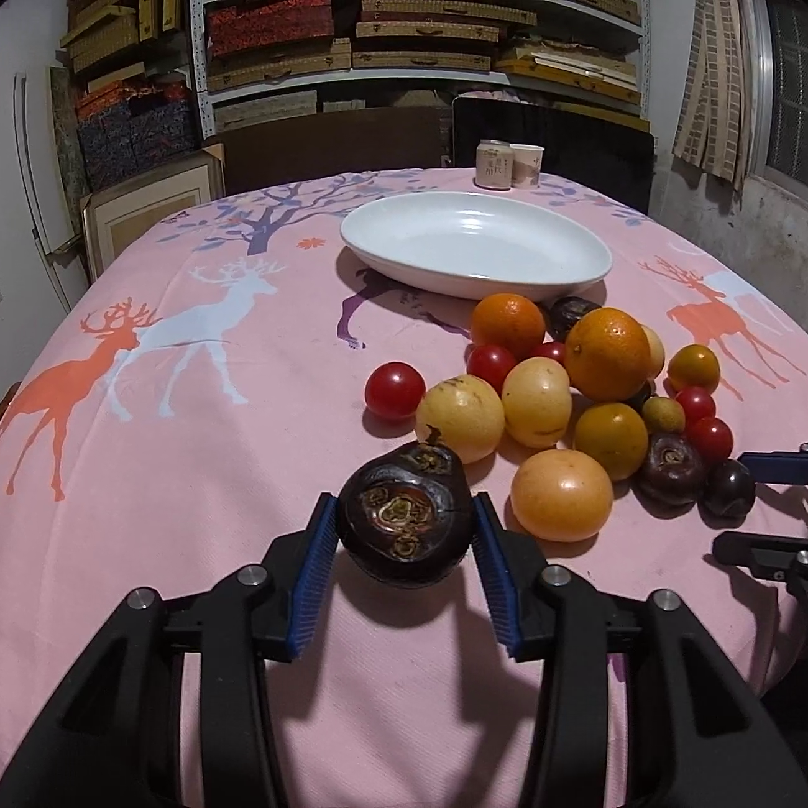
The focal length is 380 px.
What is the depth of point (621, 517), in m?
0.151
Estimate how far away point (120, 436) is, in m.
0.185
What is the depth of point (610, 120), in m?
1.129
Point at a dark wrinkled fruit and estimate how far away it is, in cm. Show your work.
Pixel: (406, 511)
Opposite edges: (347, 549), (468, 488)
Size in pixels = √((468 - 347)² + (549 - 488)²) = 136 px
Physical size ≈ 4.1 cm
Distance from the camera = focal length × physical size / size in pixels = 380 × 4.1 / 136 = 11.5 cm
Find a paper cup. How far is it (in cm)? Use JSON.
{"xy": [527, 158], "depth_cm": 55.4}
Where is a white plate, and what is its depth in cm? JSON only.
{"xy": [447, 242], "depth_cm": 36.2}
